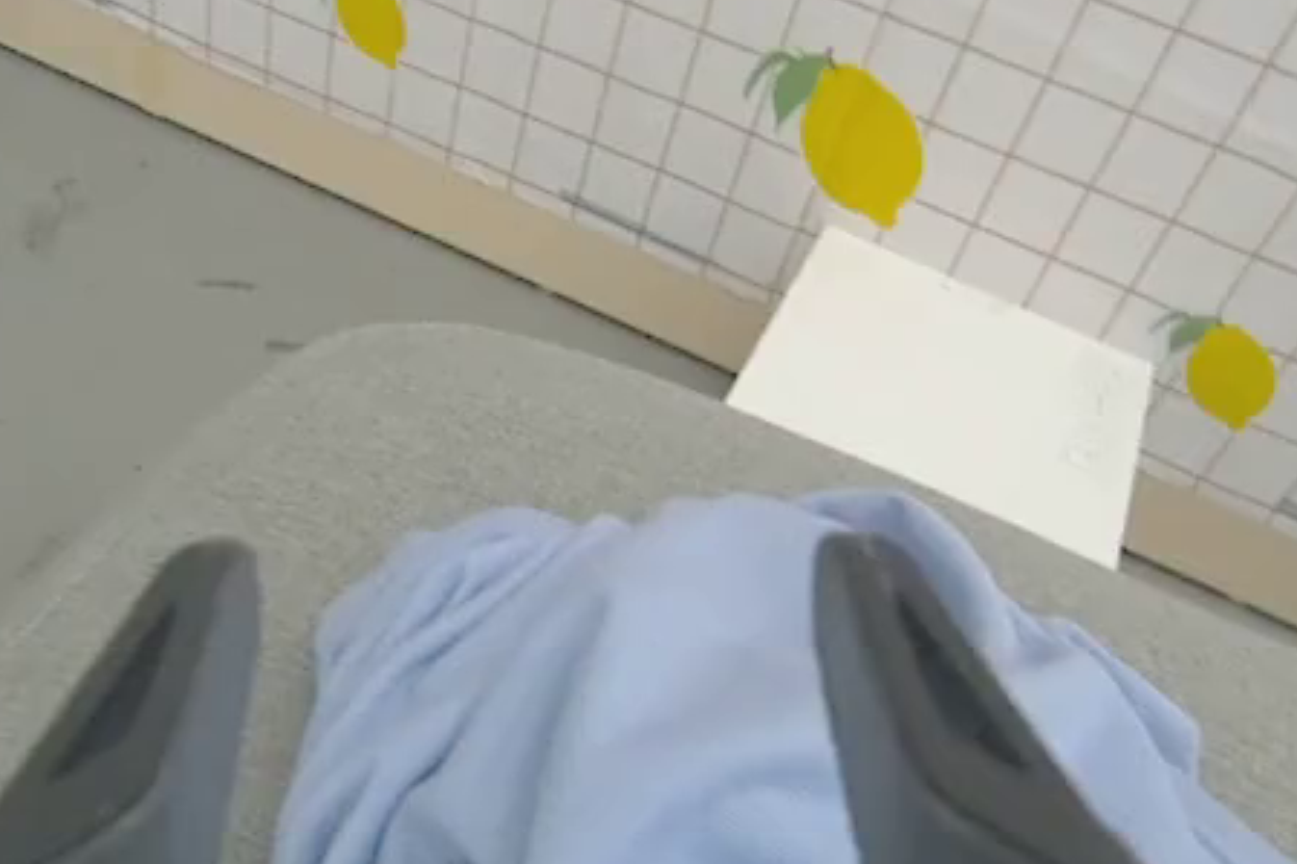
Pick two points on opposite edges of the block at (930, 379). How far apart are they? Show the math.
Physical size ≈ 22.1 cm
Edges: (775, 312), (1136, 468)
Size in the image = √((1136 − 775)² + (468 − 312)²) = 393 px
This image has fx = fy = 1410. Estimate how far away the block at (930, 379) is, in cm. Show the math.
Distance = focal length × physical size / size in the image = 1410 × 22.1 / 393 = 79.3 cm
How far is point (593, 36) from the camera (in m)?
0.89
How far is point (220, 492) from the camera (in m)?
0.39
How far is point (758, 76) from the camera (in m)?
0.86
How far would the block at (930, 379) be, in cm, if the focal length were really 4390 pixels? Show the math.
Distance = focal length × physical size / size in the image = 4390 × 22.1 / 393 = 246.9 cm
